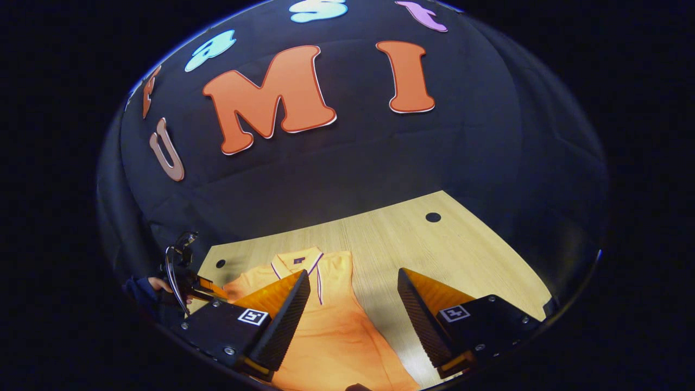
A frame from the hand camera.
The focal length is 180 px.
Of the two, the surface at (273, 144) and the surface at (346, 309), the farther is the surface at (273, 144).
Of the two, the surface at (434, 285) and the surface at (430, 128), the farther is the surface at (430, 128).
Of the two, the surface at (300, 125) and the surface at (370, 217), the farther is the surface at (370, 217).
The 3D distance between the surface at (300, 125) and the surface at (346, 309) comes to 509 millimeters.
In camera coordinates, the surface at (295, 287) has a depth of 112 millimeters.
